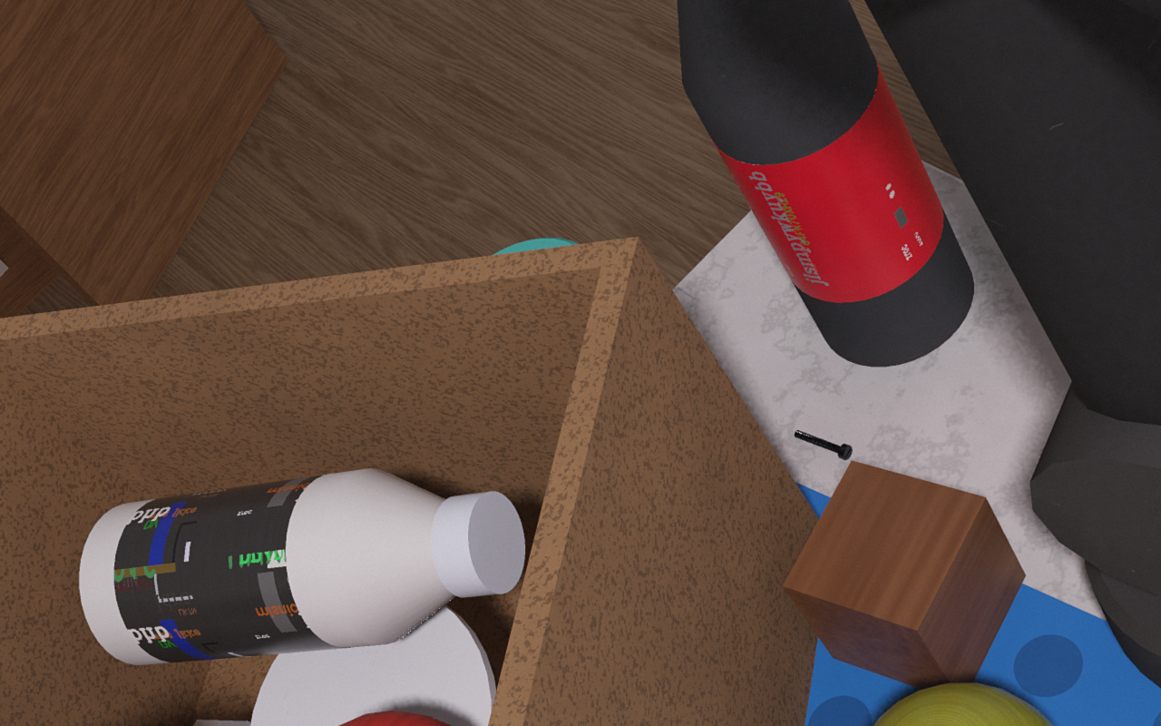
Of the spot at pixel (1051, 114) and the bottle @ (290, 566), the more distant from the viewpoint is the bottle @ (290, 566).
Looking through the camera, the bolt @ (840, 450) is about 685 millimeters away.
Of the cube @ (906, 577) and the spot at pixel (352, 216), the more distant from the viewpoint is the spot at pixel (352, 216).
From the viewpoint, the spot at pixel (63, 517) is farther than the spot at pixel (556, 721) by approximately 208 millimeters.
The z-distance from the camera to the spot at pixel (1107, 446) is 490 millimeters.
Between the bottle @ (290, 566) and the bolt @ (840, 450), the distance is 215 millimeters.
